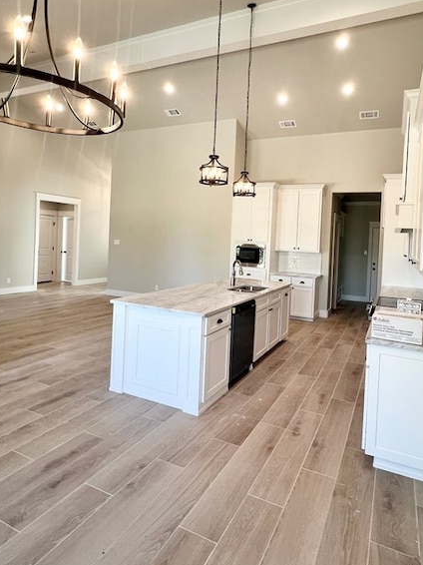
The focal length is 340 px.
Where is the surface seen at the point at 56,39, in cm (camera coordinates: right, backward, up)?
(-213, -461, 339)

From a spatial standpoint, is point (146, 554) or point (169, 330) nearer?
point (146, 554)

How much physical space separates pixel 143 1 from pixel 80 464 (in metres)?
4.49

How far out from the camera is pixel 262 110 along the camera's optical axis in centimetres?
590

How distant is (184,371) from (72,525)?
4.07 ft

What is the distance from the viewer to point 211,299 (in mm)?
3275

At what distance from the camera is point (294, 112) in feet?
18.9

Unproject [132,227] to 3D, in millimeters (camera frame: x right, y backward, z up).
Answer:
(-1776, -7938, 1330)

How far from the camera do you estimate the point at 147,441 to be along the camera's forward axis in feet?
8.53

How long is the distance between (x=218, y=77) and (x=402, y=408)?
17.7ft

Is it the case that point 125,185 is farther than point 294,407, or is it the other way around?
point 125,185

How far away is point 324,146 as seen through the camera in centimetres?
615

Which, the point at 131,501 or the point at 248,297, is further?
the point at 248,297

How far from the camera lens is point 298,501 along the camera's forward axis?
2.04 m

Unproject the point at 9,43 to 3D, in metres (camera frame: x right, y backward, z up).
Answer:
(-2.96, -4.97, 3.55)

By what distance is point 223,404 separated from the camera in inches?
124

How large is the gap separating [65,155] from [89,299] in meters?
3.76

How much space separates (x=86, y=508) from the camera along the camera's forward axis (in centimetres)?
200

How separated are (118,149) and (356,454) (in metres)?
7.65

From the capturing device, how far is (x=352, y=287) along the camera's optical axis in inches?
343

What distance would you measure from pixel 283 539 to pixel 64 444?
156 cm

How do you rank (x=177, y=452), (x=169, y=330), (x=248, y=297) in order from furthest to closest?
(x=248, y=297)
(x=169, y=330)
(x=177, y=452)

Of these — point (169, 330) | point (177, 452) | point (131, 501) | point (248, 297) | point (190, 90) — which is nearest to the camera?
point (131, 501)
